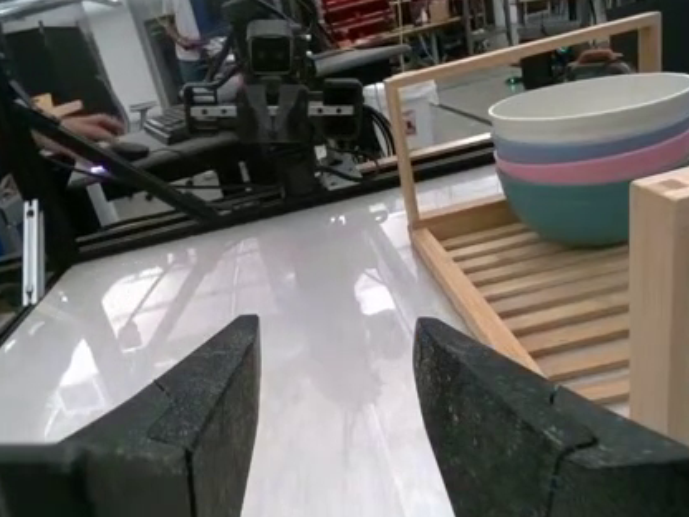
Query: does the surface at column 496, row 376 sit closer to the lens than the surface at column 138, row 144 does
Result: Yes
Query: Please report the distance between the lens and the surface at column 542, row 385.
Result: Approx. 0.078 metres
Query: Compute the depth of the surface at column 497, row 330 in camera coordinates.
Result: Approx. 0.362 metres
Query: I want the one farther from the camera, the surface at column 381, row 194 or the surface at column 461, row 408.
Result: The surface at column 381, row 194
